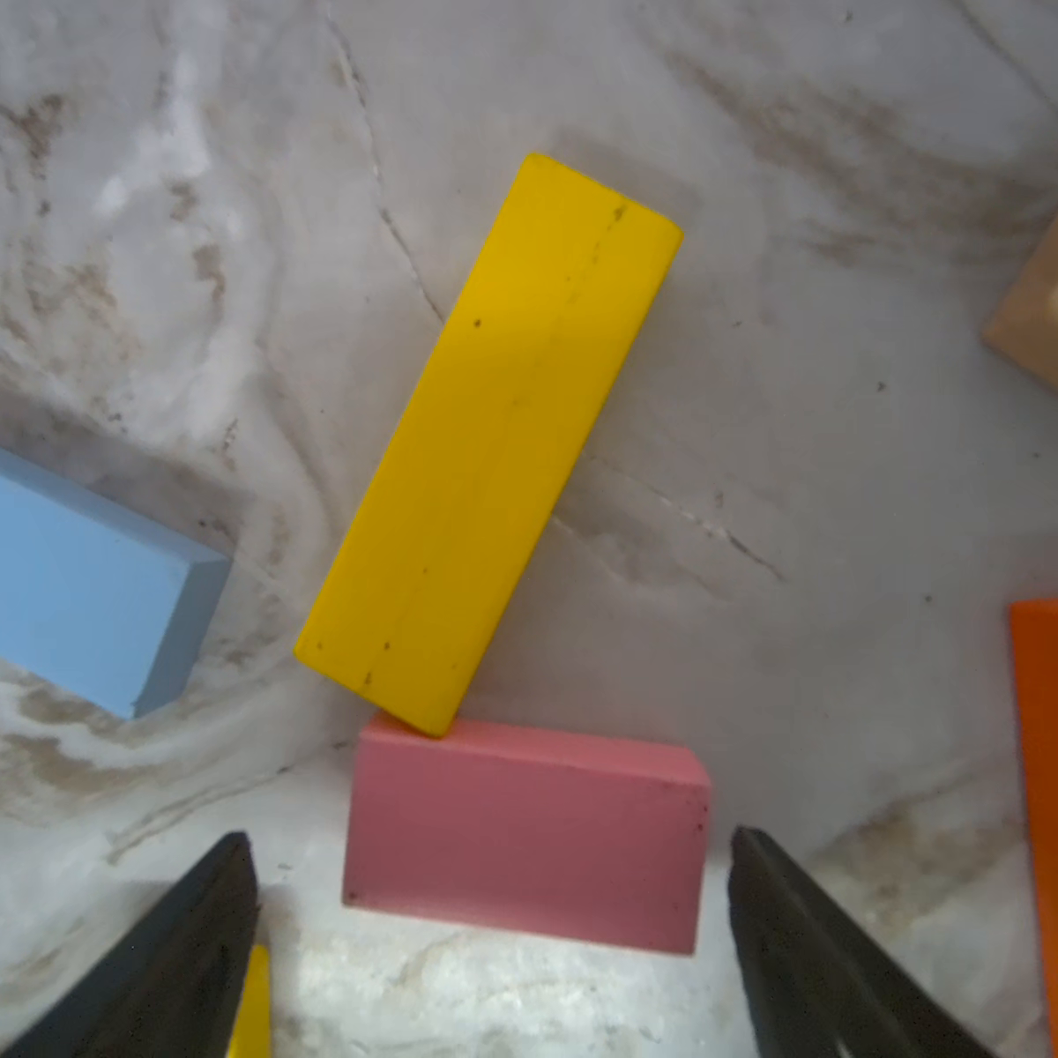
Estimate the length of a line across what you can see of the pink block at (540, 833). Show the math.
Physical size ≈ 5.9 cm
Edges: (350, 809), (705, 854)
Size in the image = sqrt((705 - 350)^2 + (854 - 809)^2) = 358 px
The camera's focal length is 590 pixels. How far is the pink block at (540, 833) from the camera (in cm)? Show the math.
Distance from the camera = focal length * physical size / size in the image = 590 * 5.9 / 358 = 9.7 cm
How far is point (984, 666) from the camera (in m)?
0.109
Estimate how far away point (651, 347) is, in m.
0.112
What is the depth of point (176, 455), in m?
0.117
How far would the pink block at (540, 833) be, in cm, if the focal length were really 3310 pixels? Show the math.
Distance from the camera = focal length * physical size / size in the image = 3310 * 5.9 / 358 = 54.6 cm
